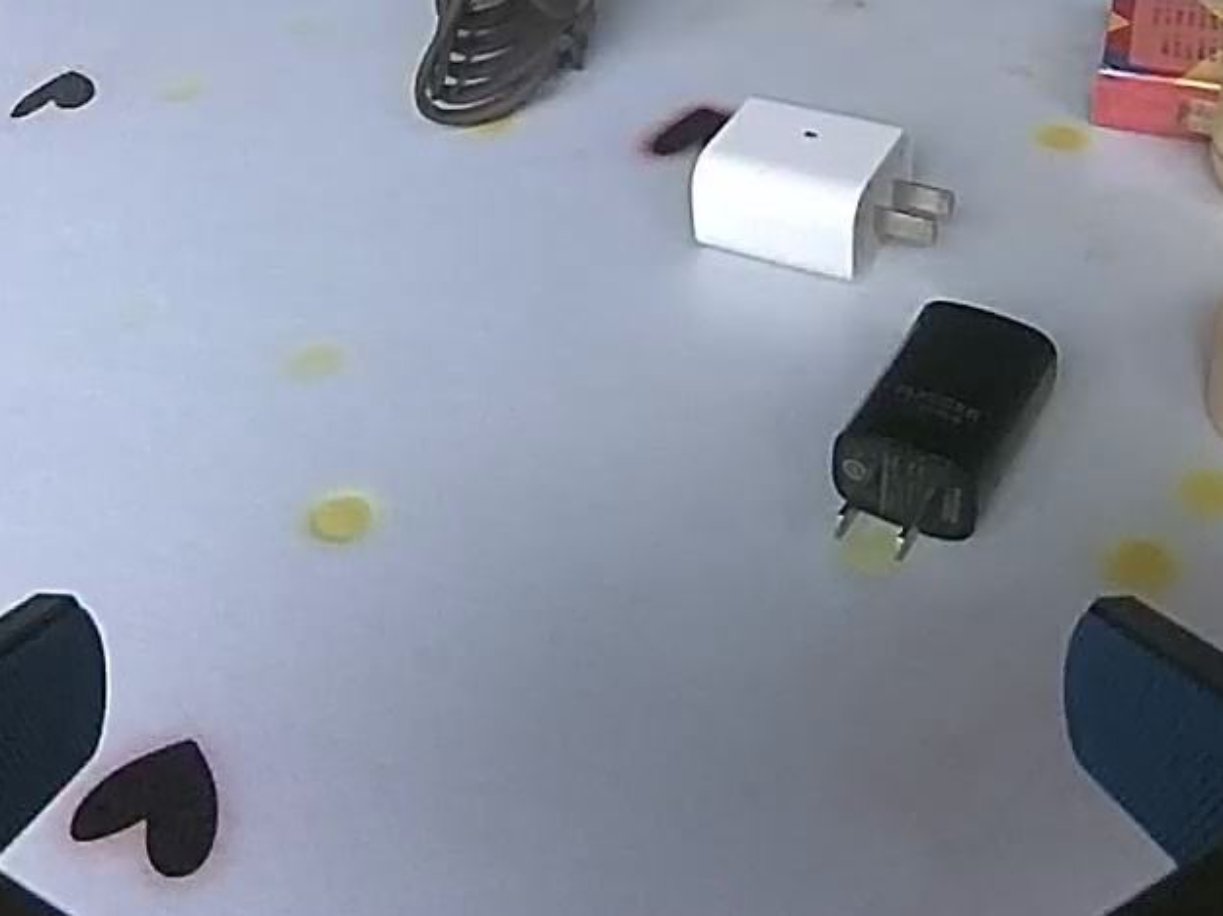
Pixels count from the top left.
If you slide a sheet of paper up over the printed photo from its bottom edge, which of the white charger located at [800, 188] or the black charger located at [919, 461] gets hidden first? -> The black charger.
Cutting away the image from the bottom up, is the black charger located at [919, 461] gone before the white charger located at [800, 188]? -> Yes.
